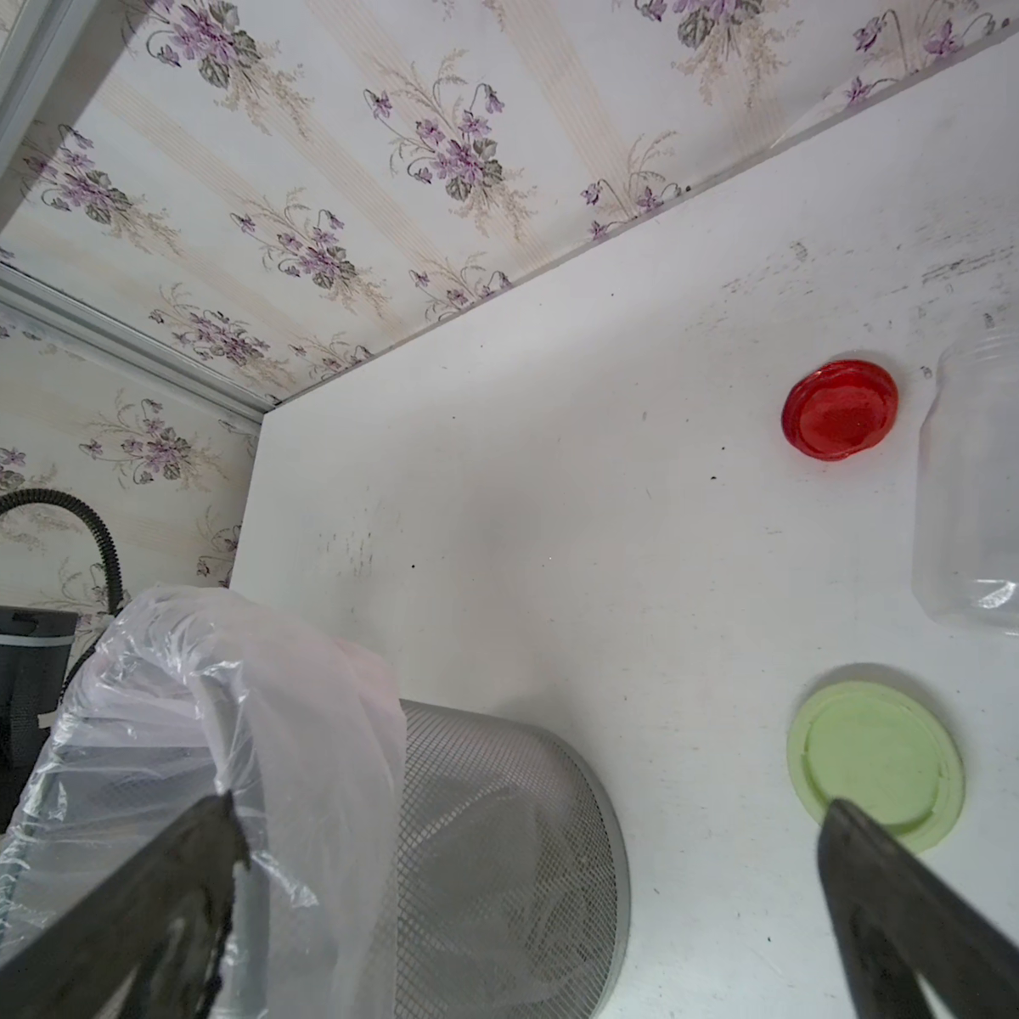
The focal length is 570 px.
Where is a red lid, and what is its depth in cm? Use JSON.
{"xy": [842, 401], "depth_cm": 36.7}
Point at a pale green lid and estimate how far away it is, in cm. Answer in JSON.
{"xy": [870, 748], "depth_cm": 30.7}
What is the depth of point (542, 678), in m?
0.445
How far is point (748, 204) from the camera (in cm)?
46.0
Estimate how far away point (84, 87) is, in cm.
48.6
